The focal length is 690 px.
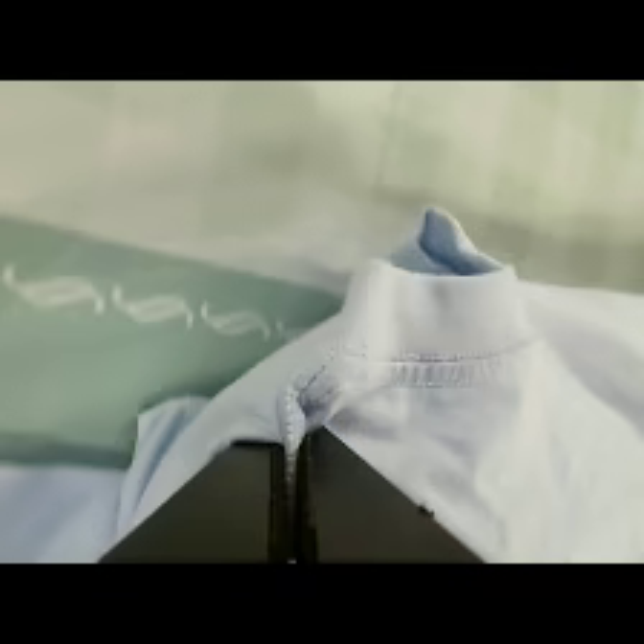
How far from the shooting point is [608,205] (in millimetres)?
413

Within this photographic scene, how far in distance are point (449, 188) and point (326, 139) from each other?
0.077 m

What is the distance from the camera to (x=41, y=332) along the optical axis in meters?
0.221

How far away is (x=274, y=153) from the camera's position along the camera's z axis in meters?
0.267

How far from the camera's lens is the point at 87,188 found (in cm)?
22.5

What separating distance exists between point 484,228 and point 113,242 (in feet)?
0.638

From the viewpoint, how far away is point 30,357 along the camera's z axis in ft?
0.722

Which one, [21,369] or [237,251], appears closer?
[21,369]

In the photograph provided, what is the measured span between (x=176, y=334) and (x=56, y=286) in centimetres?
4.7

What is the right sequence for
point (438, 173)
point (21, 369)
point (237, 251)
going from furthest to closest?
point (438, 173), point (237, 251), point (21, 369)

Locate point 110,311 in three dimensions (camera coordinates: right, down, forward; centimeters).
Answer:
(-6.4, -0.7, 23.5)

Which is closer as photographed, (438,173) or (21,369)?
(21,369)

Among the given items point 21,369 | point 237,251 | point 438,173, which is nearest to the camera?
point 21,369

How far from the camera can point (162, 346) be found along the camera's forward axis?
0.248 m

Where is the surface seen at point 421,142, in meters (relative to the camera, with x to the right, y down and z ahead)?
(0.055, -0.087, 0.313)

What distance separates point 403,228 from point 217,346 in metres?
0.107

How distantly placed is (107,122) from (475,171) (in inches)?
7.33

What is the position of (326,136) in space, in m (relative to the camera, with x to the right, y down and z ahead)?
(0.011, -0.080, 0.281)

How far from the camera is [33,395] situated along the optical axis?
0.729 feet

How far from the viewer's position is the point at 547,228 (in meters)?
0.379

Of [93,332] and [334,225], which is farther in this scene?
[334,225]

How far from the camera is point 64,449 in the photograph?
231 mm
